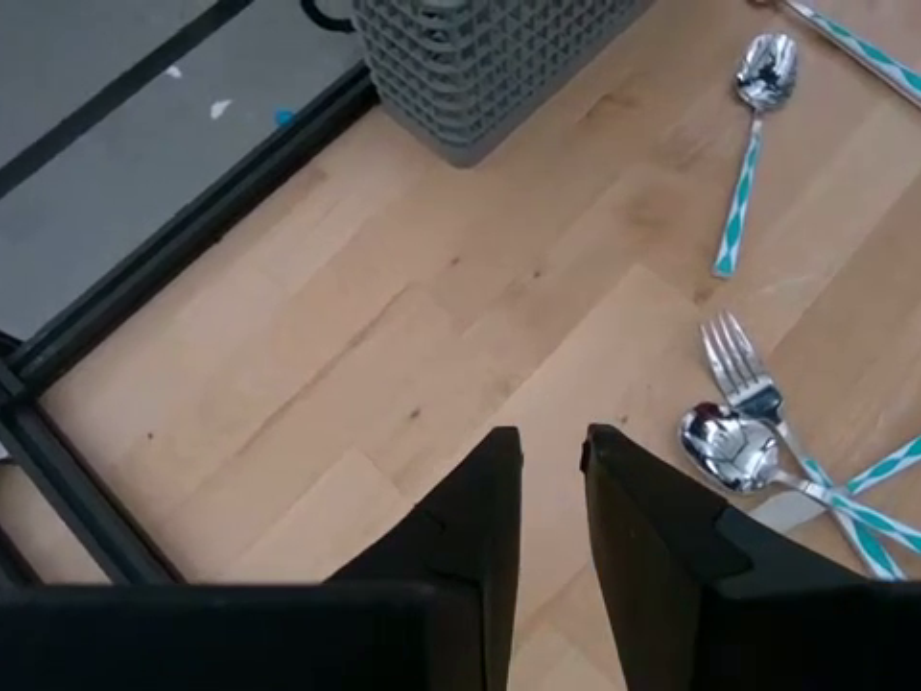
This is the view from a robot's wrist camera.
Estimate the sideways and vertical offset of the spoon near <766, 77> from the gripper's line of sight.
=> right by 6.4 in / up by 3.4 in
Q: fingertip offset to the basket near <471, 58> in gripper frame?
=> left by 1.0 in / up by 3.5 in / forward by 10.2 in
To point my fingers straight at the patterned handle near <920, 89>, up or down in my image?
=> up
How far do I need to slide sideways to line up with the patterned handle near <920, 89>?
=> right by 10.5 in
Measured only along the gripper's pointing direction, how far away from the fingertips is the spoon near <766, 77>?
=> around 13.6 in
